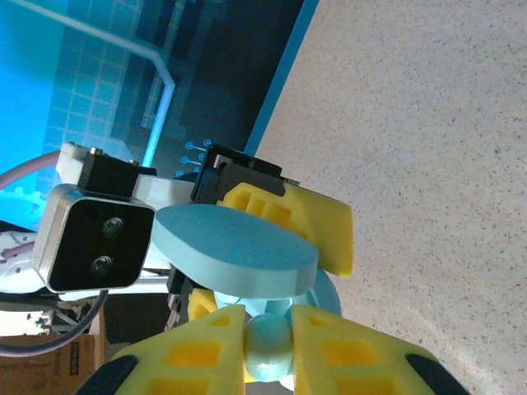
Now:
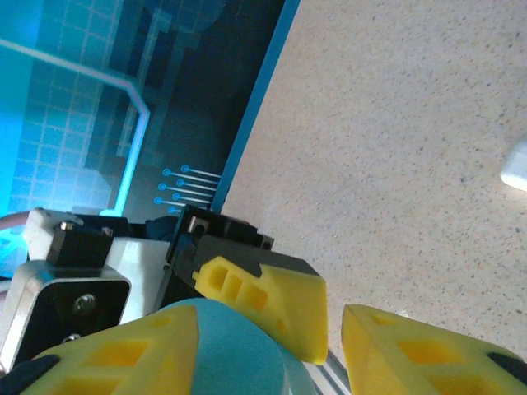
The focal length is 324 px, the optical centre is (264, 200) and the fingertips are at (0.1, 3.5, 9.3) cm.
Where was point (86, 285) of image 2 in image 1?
[114, 208]
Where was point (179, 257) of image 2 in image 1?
[204, 190]
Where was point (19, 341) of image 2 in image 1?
[54, 253]
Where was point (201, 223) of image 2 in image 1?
[225, 160]
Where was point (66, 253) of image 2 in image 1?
[95, 178]
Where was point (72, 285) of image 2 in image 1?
[102, 205]
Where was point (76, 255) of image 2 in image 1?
[104, 179]
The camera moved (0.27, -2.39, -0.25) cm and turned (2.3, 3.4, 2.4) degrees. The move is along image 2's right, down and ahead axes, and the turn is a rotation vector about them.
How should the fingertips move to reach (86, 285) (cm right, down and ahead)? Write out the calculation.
In image 1: (114, 208)
Lens distortion: small
With the camera's turn undone = (114, 208) rotated by (-2.3, -3.4, -2.4) degrees = (90, 228)
Parallax in y = 228 − 285 = -57 px
Pixels from centre = 228 − 200 = 28 px
Depth = (focal length × move down − pixels from centre × move ahead) / parallax = (324 × (-2.39) − 28 × (-0.25)) / (-57) = (-774.36 − (-7)) / (-57) = -767.36 / (-57) = 13.5 cm
Right of the camera = (x − centre x) × depth / focal length = (86 − 264) × 13.5 / 324 = -7.4 cm
Down from the camera = (y − centre y) × depth / focal length = (285 − 200) × 13.5 / 324 = 3.5 cm
Offset = (right, down, depth) − fingertips = (-7.4, 3.5, 13.5) − (0.1, 3.5, 9.3) = (-7.5, 0.0, 4.2) cm
Is that point where the fingertips would close? no
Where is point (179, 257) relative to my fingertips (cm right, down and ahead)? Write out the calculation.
In image 1: (204, 190)
Lens distortion: small
With the camera's turn undone = (204, 190) rotated by (-2.3, -3.4, -2.4) degrees = (184, 206)
Parallax in y = 206 − 257 = -51 px
Pixels from centre = 206 − 200 = 6 px
Depth = (focal length × move down − pixels from centre × move ahead) / parallax = (324 × (-2.39) − 6 × (-0.25)) / (-51) = (-774.36 − (-1.5)) / (-51) = -772.86 / (-51) = 15.2 cm
Right of the camera = (x − centre x) × depth / focal length = (179 − 264) × 15.2 / 324 = -4.0 cm
Down from the camera = (y − centre y) × depth / focal length = (257 − 200) × 15.2 / 324 = 2.7 cm
Offset = (right, down, depth) − fingertips = (-4.0, 2.7, 15.2) − (0.1, 3.5, 9.3) = (-4.1, -0.8, 5.9) cm
Is that point where the fingertips would close? no
